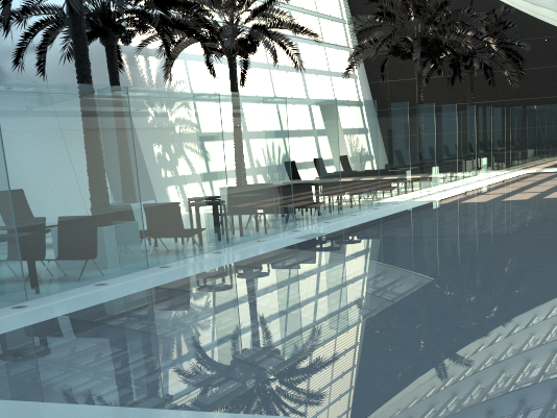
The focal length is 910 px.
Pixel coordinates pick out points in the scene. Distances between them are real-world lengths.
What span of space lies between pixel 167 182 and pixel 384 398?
9.25 m

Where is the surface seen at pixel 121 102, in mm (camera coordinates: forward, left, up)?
(13978, 2254, 1468)

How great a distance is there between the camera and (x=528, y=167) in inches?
1607

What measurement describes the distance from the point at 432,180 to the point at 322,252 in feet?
48.2

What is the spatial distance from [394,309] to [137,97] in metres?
6.31

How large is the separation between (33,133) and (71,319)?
2.84 metres

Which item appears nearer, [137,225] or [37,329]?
[37,329]

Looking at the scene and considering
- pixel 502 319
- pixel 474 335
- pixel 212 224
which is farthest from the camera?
pixel 212 224

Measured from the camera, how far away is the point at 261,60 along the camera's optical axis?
34622mm

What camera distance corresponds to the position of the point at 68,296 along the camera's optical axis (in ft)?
39.1

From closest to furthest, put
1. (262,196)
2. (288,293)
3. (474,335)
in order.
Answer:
(474,335) < (288,293) < (262,196)

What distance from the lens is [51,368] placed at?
26.1 ft

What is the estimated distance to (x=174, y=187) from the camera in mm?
15164

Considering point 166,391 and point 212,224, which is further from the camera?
point 212,224

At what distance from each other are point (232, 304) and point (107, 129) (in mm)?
4106

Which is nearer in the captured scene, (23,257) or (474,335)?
(474,335)

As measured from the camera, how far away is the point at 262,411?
20.1 ft

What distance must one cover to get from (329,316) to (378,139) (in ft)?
50.6

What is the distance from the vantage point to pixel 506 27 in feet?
126

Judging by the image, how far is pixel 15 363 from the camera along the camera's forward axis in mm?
8278

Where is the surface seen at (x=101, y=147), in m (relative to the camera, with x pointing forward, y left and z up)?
(13.45, 2.47, 0.81)

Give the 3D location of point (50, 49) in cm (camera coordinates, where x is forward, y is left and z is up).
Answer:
(2371, 546, 369)

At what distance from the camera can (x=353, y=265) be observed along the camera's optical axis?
13440 millimetres
